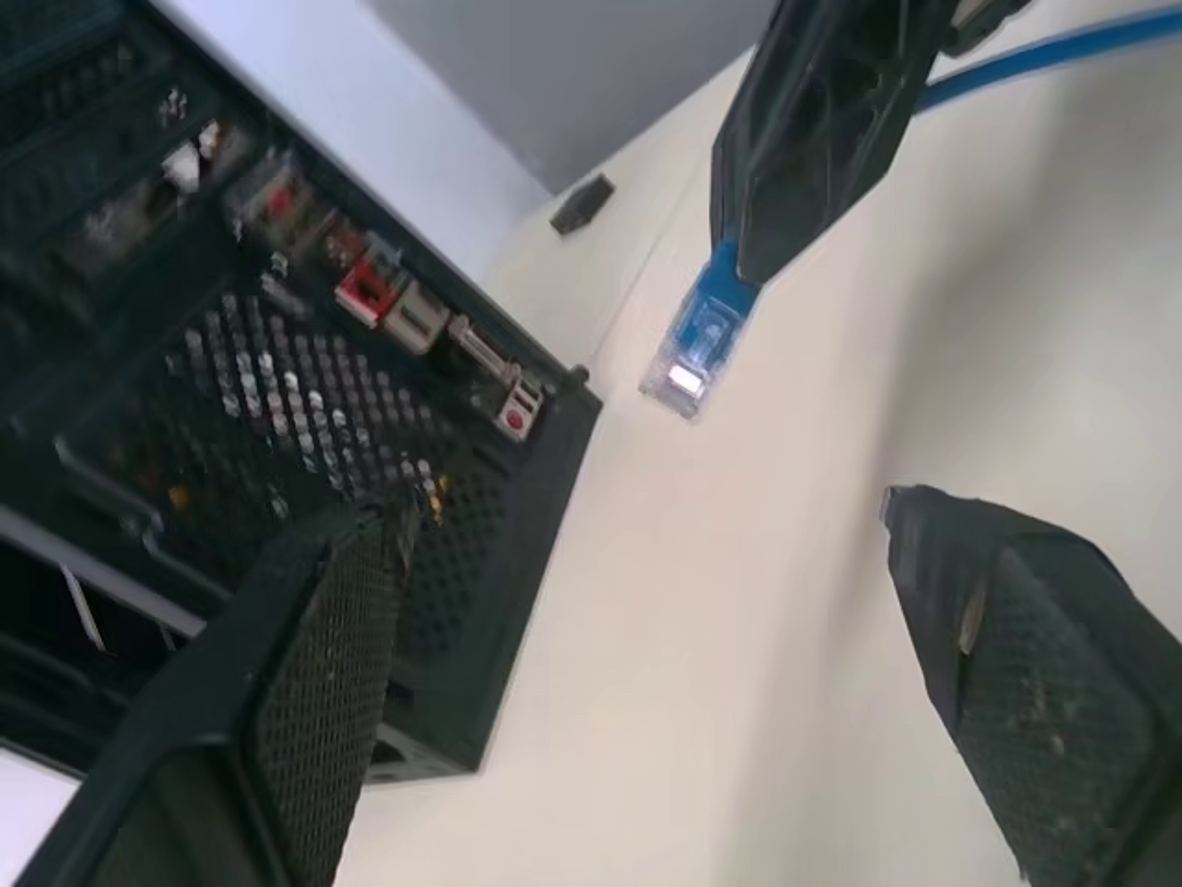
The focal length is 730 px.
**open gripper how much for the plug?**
roughly 1.1 cm

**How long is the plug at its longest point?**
roughly 2.6 cm

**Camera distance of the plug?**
roughly 13.0 cm

